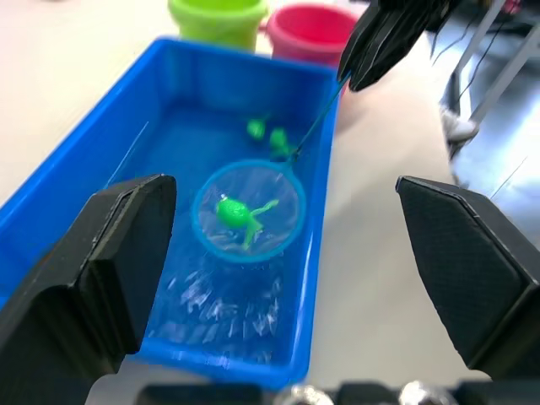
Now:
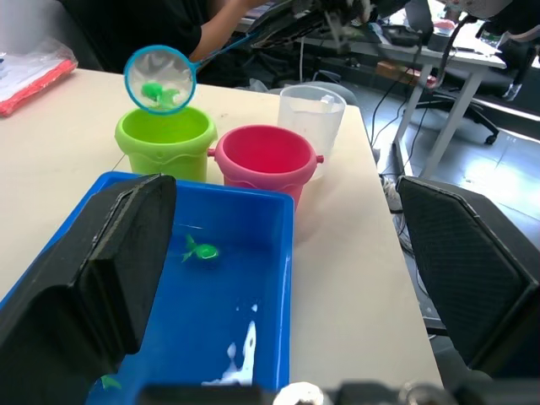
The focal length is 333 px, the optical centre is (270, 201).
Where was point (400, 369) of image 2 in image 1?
hidden
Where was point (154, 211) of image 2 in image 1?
on the gripper
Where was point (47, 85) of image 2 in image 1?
out of view
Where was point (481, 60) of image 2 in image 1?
out of view
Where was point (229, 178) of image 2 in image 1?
[280, 53]
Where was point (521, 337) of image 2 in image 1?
on the gripper
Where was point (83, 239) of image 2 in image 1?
on the gripper
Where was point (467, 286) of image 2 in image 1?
on the gripper
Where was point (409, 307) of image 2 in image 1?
hidden
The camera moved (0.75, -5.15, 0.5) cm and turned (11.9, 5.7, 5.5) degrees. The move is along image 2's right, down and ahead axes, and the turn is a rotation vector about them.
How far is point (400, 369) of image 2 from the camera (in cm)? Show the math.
Match in image 1: hidden, so can't triangulate
Depth ≈ 28.9 cm
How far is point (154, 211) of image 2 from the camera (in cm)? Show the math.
Match in image 1: it moves with the camera, so can't triangulate
Depth ≈ 8.0 cm
